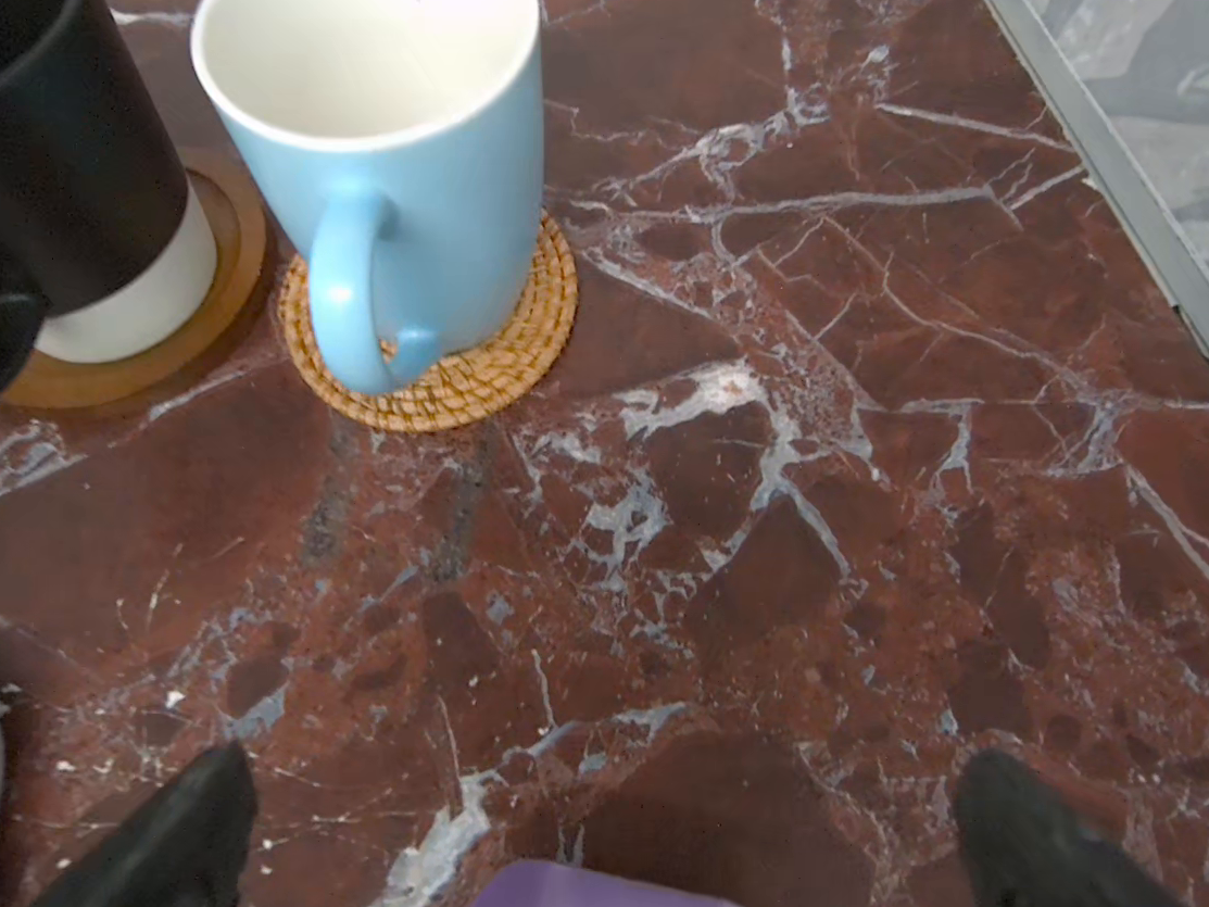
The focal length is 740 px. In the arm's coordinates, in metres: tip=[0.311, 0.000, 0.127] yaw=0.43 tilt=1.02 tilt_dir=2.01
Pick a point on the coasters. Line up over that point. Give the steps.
Coasters: pixel (469, 388)
Spot straight below the gripper: (587, 817)
Gap right in the picture ≈ -0.040 m
Gap up in the picture ≈ 0.119 m
Picture right, in the arm's axes = (cos(yaw), sin(yaw)) = (cos(0.43), sin(0.43)) = (0.909, 0.417)
Picture up, in the arm's axes = (-sin(yaw), cos(yaw)) = (-0.417, 0.909)
Move = gap right × picture right + gap up × picture up = -0.040 × (0.909, 0.417) + 0.119 × (-0.417, 0.909) = (-0.086, 0.091) m
New position = tip + move = (0.311, 0.000) + (-0.086, 0.091) = (0.225, 0.091) m
Length of the move = √((-0.086)² + 0.091²) = 0.125 m
Lined up before moving (within 0.02 m)? 0.125 ≥ 0.02, so no
